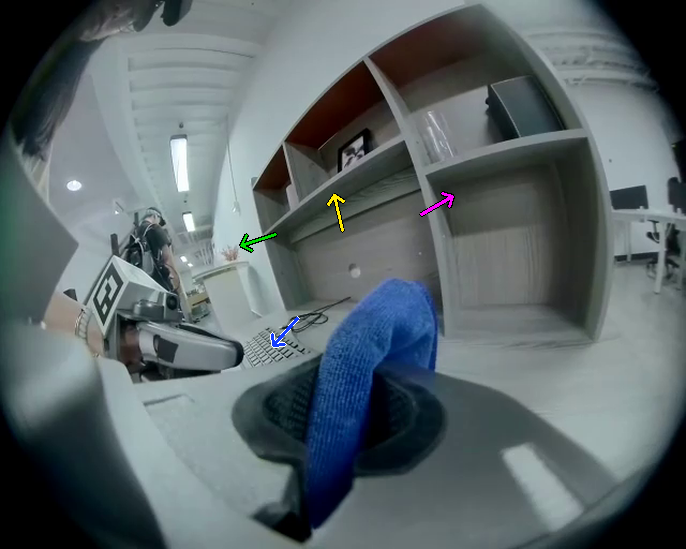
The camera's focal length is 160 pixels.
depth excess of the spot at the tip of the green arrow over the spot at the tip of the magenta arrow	1.30 m.
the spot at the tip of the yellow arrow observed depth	0.40 m.
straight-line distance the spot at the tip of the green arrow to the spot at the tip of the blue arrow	1.64 m.
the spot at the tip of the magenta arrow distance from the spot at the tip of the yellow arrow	0.28 m.
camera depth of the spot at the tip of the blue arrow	0.34 m.
